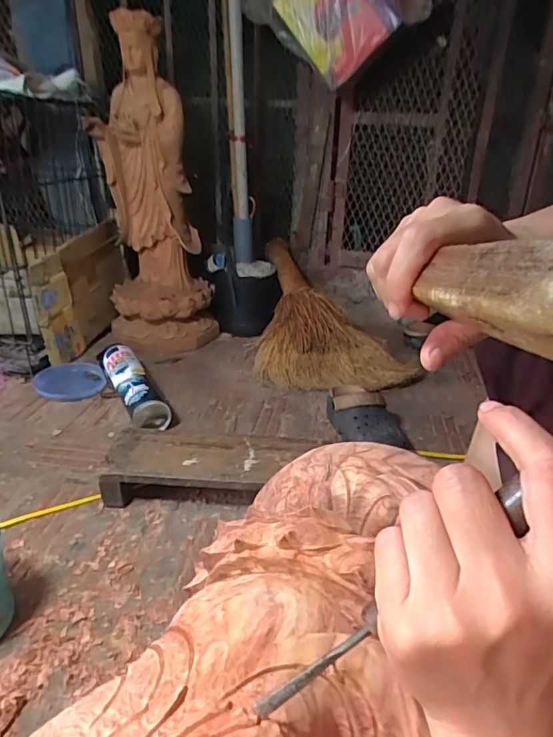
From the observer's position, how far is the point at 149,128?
883 mm

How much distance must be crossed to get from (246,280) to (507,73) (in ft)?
2.854

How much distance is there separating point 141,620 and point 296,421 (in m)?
0.440

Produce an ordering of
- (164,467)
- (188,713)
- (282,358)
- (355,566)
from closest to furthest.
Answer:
(188,713) → (355,566) → (164,467) → (282,358)

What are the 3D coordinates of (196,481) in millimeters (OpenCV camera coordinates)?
(-105, 149, 656)

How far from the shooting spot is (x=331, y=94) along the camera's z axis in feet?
3.539

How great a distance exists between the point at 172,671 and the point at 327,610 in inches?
3.57

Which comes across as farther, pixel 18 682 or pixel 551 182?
pixel 551 182

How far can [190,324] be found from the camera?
44.31 inches

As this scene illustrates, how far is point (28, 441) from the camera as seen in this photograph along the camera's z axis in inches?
31.41

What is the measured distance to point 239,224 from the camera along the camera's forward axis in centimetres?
112.4

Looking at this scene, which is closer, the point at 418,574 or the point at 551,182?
the point at 418,574

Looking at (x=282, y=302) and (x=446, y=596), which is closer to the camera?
(x=446, y=596)

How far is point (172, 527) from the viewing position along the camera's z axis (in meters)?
0.654

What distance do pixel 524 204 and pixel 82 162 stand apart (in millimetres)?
1103

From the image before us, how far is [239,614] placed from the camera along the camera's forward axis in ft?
0.920

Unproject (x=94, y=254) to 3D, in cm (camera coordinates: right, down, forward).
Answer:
(-37.7, -23.5, 103.1)

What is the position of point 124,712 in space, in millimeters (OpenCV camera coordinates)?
(-71, 159, 231)

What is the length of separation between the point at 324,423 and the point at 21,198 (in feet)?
2.835

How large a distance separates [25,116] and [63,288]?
333 mm

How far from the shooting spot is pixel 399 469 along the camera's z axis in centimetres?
35.6

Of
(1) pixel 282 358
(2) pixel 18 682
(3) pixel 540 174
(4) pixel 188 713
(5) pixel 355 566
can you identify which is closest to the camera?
(4) pixel 188 713

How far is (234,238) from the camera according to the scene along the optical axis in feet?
3.813
